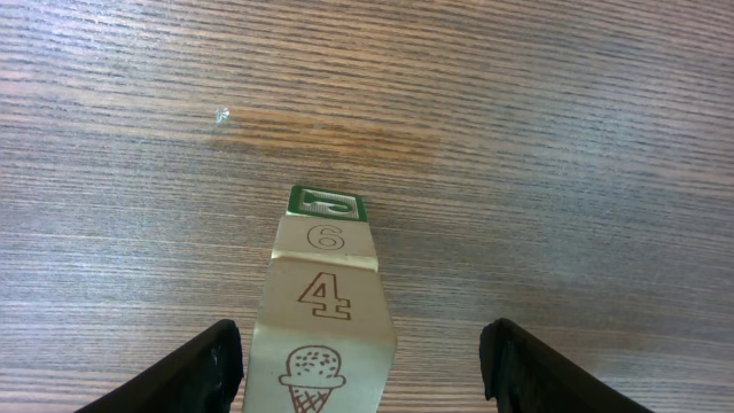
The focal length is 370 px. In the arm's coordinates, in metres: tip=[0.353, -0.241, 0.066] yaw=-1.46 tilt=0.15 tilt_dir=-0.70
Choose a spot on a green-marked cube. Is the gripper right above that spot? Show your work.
Green-marked cube: at (314, 202)
Going straight down, the gripper lands at: (364, 339)
Error right in the picture ~ -0.013 m
Error up in the picture ~ 0.017 m
Picture right, in the arm's axes = (cos(yaw), sin(yaw)) = (cos(-1.46), sin(-1.46)) = (0.111, -0.994)
Picture up, in the arm's axes = (-sin(yaw), cos(yaw)) = (0.994, 0.111)
Move = error right * picture right + error up * picture up = -0.013 * (0.111, -0.994) + 0.017 * (0.994, 0.111) = (0.015, 0.015) m
Target = tip + move = (0.353, -0.241) + (0.015, 0.015) = (0.368, -0.226) m
Length of the move = sqrt(0.015**2 + 0.015**2) = 0.021 m
Lined up (within 0.02 m)? 0.021 >= 0.02, so no
